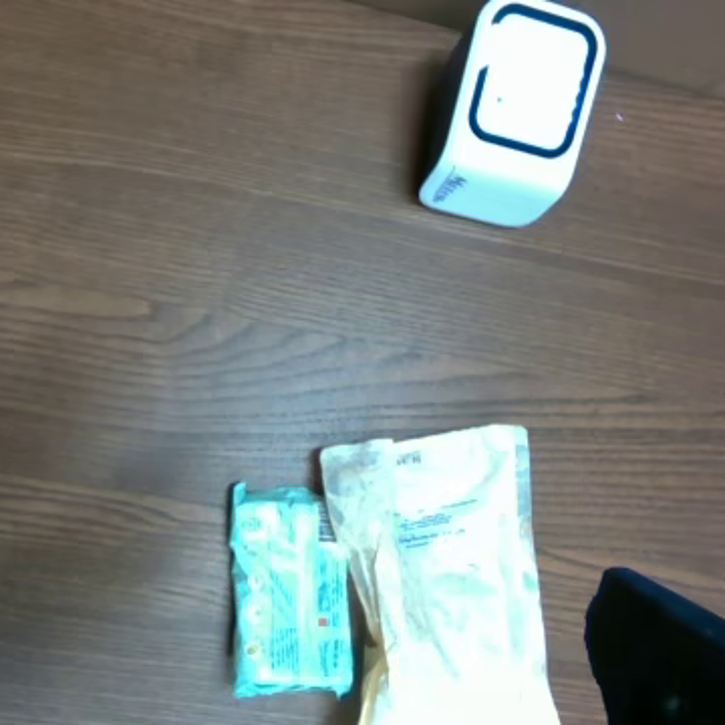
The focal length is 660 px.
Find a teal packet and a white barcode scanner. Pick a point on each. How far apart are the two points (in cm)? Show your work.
Teal packet: at (293, 637), depth ~ 38.9 cm
White barcode scanner: at (524, 67), depth ~ 41.4 cm
Offset across the image ~ 38.2 cm
Depth offset = 41.4 - 38.9 = 2.5 cm
Straight-line distance = sqrt(offset across the image**2 + depth offset**2) = sqrt(38.2**2 + 2.5**2) = 38.3 cm
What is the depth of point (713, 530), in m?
0.475
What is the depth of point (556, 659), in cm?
44.1
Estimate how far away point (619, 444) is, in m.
0.473
